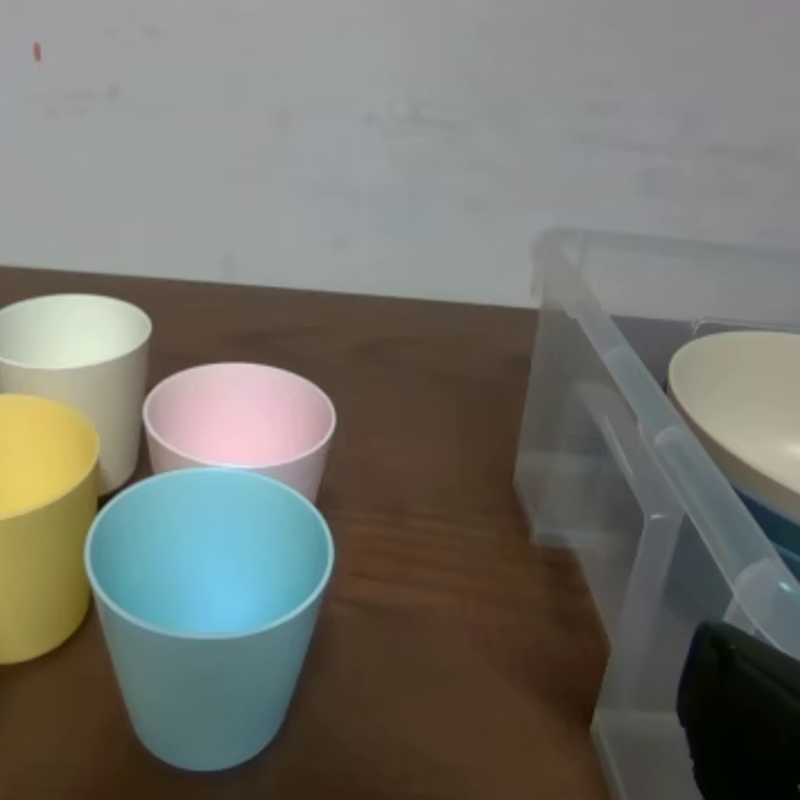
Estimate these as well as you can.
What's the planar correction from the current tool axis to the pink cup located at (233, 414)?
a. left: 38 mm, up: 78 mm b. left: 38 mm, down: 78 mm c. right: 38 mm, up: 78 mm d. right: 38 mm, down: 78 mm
b
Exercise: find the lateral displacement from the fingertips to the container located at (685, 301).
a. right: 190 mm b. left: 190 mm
a
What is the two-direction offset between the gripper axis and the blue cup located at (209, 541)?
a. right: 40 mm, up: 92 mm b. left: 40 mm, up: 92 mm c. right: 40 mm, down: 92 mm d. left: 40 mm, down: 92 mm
d
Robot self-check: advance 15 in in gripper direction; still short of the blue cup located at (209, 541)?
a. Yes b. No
b
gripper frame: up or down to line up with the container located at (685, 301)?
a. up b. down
b
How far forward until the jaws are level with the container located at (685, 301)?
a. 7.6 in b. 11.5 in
b
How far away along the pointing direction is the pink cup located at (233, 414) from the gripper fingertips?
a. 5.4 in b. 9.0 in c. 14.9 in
b
